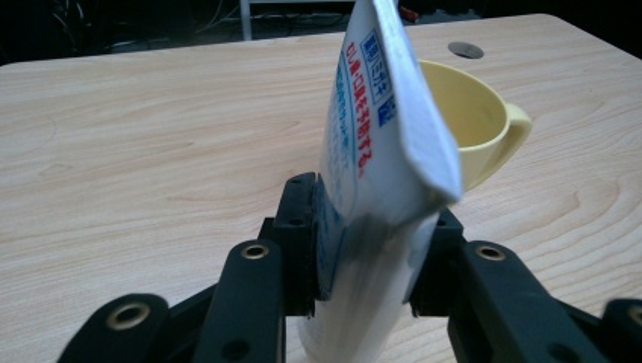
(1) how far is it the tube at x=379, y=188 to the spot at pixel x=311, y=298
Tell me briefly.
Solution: That's roughly 0.037 metres.
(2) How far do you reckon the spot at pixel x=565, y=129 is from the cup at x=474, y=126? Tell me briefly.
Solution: Best guess: 0.216 metres.
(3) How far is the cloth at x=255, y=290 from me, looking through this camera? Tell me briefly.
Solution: The camera can't see the cloth from here.
